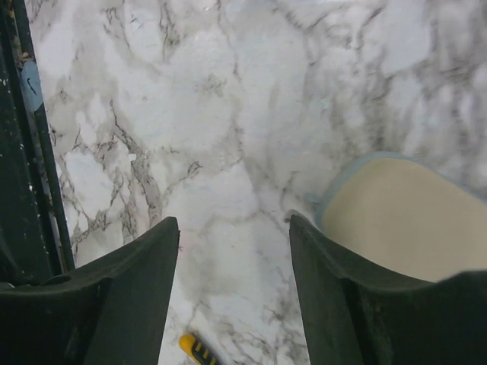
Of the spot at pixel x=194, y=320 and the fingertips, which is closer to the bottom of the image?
The spot at pixel x=194, y=320
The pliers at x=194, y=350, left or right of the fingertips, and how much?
Left by 3.7 centimeters
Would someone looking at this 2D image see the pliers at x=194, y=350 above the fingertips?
No
